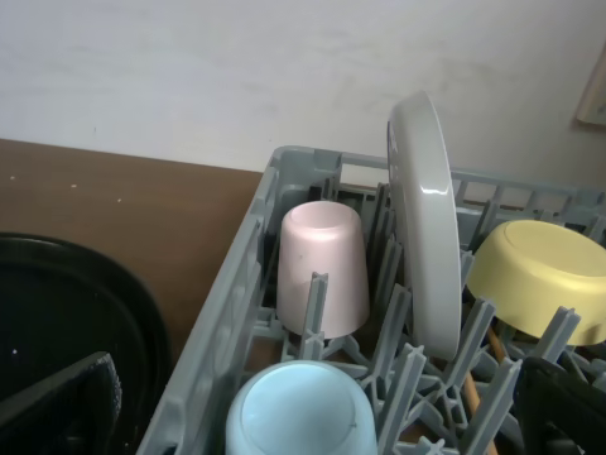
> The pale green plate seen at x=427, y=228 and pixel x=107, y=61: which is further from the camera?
Pixel x=107, y=61.
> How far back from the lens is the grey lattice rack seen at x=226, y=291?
9 inches.
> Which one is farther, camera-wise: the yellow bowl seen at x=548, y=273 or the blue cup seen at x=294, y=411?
The yellow bowl.
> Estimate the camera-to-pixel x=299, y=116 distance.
23 inches.
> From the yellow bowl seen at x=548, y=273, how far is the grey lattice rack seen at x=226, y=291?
9 inches.
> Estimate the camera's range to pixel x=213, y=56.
22 inches.
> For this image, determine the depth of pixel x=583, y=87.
21 inches.
